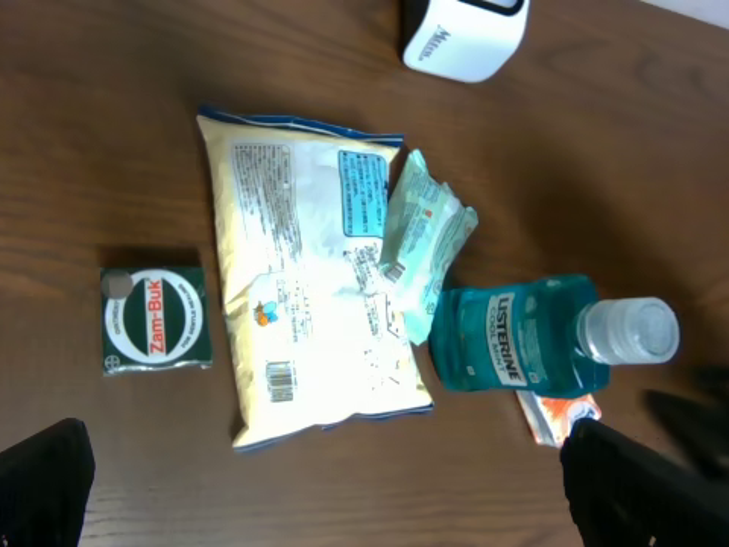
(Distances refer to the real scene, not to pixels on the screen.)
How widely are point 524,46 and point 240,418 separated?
1.398 ft

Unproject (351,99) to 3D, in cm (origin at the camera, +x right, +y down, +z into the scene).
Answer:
(-1.1, -13.9, 39.3)

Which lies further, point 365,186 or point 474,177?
point 474,177

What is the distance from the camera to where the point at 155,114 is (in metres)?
0.326

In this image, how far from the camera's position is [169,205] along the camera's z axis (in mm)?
320

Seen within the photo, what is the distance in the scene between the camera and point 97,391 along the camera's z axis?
0.284 metres

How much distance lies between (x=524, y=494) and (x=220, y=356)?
26.7 centimetres

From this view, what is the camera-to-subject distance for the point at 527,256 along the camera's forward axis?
1.455 ft

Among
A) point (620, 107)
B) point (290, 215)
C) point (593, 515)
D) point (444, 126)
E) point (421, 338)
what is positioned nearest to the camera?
point (593, 515)

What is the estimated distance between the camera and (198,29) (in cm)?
34.9

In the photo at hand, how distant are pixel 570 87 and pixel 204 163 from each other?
37.1cm

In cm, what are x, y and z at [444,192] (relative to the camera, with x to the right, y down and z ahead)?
(5.9, -6.1, 37.9)

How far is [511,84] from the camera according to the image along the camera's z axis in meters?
0.470

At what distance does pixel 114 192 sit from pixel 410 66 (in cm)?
25.9

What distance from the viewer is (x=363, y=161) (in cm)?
31.0

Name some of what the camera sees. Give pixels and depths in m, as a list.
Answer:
- green Zam-Buk box [154, 318]: 0.281 m
- blue Listerine bottle [524, 338]: 0.302 m
- teal wipes packet [422, 228]: 0.361 m
- white snack bag [307, 281]: 0.303 m

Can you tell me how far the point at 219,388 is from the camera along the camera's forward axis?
315 millimetres

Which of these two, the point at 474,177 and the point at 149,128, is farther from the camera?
the point at 474,177
